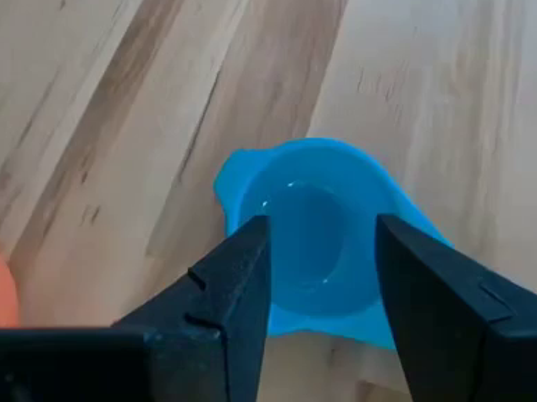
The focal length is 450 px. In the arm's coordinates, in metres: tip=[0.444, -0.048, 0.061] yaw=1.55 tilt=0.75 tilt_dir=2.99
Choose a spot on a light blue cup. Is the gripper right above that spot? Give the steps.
Light blue cup: at (312, 202)
Going straight down, the gripper lands at: (292, 268)
Error right in the image ≈ 0.006 m
Error up in the image ≈ 0.024 m
Image right, in the arm's axes = (cos(yaw), sin(yaw)) = (cos(1.55), sin(1.55)) = (0.021, 1.000)
Image up, in the arm's axes = (-sin(yaw), cos(yaw)) = (-1.000, 0.021)
Move = error right × image right + error up × image up = 0.006 × (0.021, 1.000) + 0.024 × (-1.000, 0.021) = (-0.024, 0.007) m
Target = tip + move = (0.444, -0.048) + (-0.024, 0.007) = (0.420, -0.041) m
Distance to move = √((-0.024)² + 0.007²) = 0.025 m
Lined up (within 0.02 m)? 0.025 ≥ 0.02, so no
